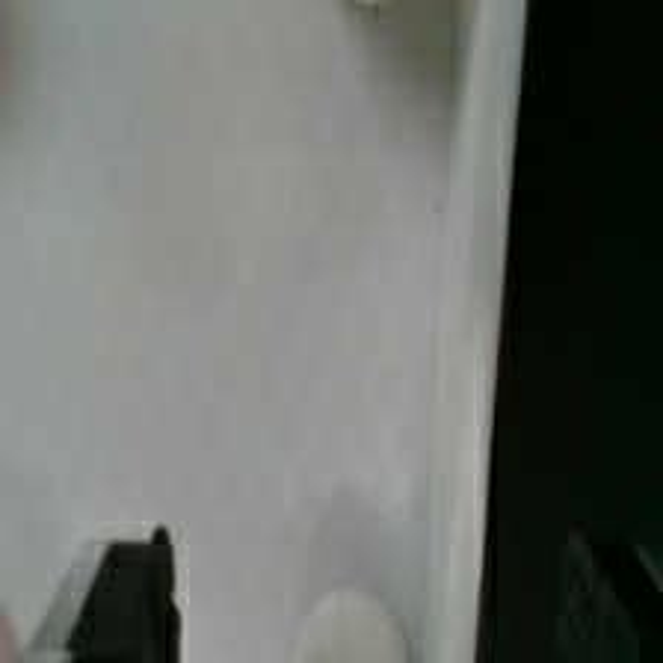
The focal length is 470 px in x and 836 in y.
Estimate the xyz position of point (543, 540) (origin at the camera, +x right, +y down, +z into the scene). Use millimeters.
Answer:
(54, 32, 124)

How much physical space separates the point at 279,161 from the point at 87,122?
4.4 centimetres

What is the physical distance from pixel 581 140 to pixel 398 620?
82mm

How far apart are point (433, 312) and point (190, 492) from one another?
0.222 ft

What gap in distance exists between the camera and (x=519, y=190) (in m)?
0.108

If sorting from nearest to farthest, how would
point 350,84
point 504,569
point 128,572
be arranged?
point 128,572
point 350,84
point 504,569

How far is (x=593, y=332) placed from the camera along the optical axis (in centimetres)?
11.3

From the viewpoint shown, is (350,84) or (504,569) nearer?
(350,84)

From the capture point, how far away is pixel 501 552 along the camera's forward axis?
0.124 meters

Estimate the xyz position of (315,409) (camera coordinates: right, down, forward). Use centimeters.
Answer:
(-0.5, 1.2, 11.8)

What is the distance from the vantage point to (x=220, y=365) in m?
0.116

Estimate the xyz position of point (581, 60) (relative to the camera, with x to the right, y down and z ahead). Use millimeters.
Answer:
(54, -33, 103)

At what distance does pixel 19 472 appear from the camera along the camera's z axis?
123 mm

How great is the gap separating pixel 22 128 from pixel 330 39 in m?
0.072

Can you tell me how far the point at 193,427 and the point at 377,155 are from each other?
0.197 feet

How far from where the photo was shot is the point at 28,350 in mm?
117

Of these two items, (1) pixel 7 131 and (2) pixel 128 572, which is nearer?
(2) pixel 128 572

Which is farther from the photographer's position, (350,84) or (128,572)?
(350,84)

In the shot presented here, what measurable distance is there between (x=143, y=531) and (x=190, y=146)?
5.9 centimetres

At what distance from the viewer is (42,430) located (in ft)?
0.395

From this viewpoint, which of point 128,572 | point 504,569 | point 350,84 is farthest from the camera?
point 504,569

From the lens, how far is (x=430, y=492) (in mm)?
121

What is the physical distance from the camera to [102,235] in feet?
0.367
